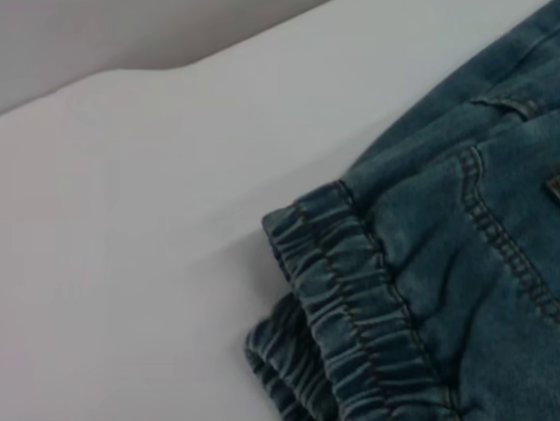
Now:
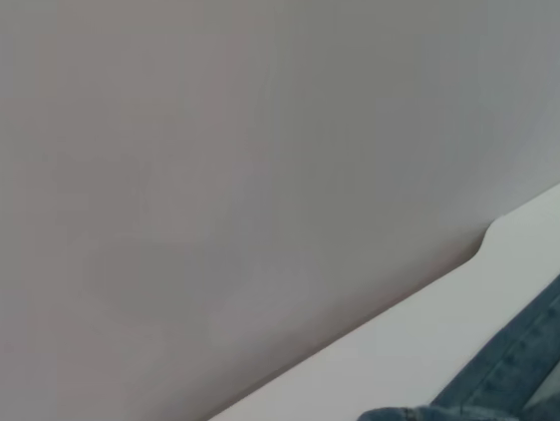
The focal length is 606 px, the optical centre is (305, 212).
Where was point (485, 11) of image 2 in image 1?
out of view
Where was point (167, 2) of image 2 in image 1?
out of view
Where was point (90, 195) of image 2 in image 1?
out of view
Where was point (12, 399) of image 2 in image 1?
out of view
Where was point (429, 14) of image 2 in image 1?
out of view
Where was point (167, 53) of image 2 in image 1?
out of view
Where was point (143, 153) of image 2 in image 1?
out of view
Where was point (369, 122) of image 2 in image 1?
out of view
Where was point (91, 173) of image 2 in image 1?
out of view
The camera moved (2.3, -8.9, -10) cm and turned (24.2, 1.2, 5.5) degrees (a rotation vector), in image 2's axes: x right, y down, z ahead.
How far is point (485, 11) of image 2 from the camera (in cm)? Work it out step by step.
Same point in image 1: out of view, so can't triangulate
Estimated depth: about 44.2 cm
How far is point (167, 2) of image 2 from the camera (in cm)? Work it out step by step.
Same point in image 1: out of view, so can't triangulate
Estimated depth: about 31.8 cm
